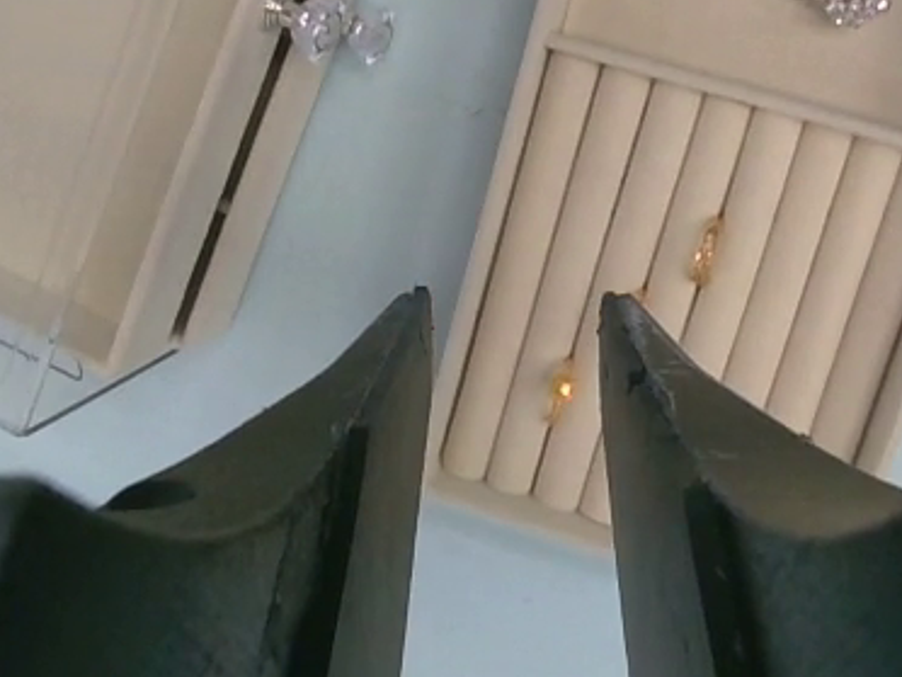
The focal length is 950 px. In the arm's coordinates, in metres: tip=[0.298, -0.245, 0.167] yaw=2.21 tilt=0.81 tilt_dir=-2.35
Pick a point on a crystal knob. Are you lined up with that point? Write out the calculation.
Crystal knob: pixel (330, 27)
Going straight down, the gripper lands at: (592, 221)
Offset right in the picture ≈ -0.067 m
Offset up in the picture ≈ 0.056 m
Picture right, in the arm's axes = (cos(yaw), sin(yaw)) = (cos(2.21), sin(2.21)) = (-0.597, 0.803)
Picture up, in the arm's axes = (-sin(yaw), cos(yaw)) = (-0.803, -0.597)
Move = offset right × picture right + offset up × picture up = -0.067 × (-0.597, 0.803) + 0.056 × (-0.803, -0.597) = (-0.005, -0.087) m
New position = tip + move = (0.298, -0.245) + (-0.005, -0.087) = (0.293, -0.332) m
Length of the move = √((-0.005)² + (-0.087)²) = 0.087 m
Lined up (within 0.02 m)? 0.087 ≥ 0.02, so no
